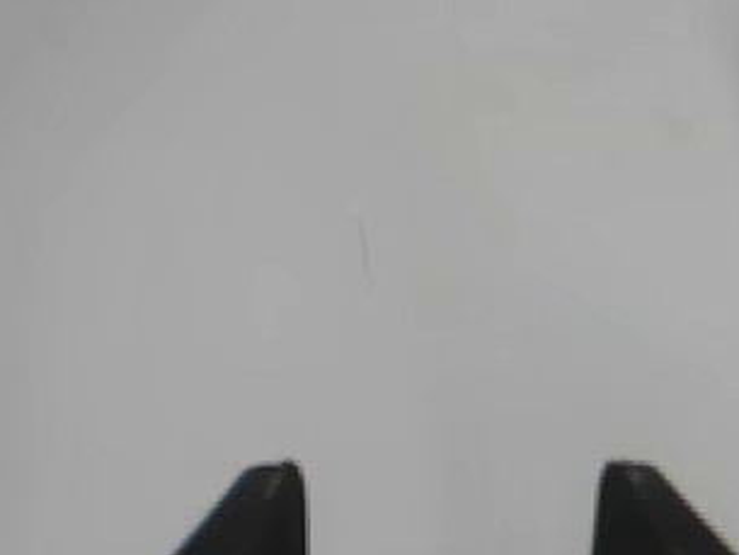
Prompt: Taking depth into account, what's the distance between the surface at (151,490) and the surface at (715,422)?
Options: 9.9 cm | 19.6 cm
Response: 19.6 cm

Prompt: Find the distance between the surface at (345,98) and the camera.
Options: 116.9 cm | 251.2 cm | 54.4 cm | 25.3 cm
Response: 54.4 cm

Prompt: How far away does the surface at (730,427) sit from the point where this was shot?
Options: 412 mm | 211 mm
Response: 412 mm

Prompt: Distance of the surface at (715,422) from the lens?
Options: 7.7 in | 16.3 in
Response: 16.3 in

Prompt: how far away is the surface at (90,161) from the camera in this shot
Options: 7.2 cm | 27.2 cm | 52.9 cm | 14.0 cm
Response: 52.9 cm

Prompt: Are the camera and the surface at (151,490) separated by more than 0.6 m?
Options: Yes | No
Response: No

